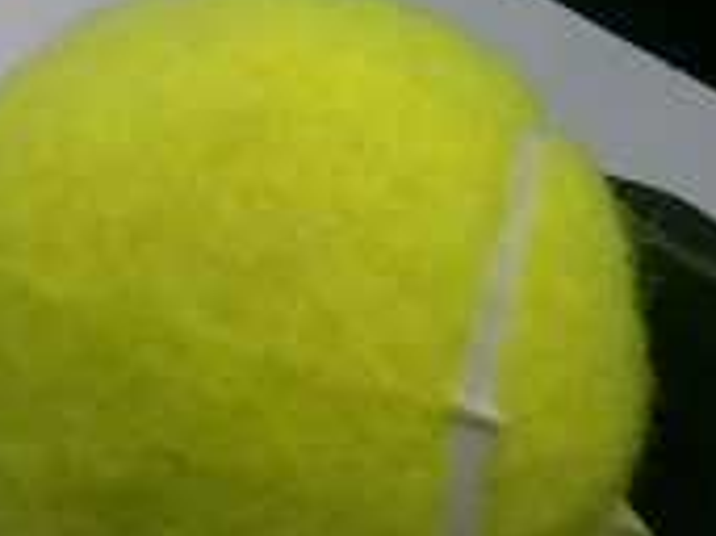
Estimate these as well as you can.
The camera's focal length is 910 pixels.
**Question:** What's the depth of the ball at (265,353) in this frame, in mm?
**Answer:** 49

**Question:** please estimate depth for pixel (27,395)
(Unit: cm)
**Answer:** 5.2

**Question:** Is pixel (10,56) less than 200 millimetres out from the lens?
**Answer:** no

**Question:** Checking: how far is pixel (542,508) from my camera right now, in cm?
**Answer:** 5.8

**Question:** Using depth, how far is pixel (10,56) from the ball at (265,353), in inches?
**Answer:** 12.9

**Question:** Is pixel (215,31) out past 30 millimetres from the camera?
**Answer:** yes

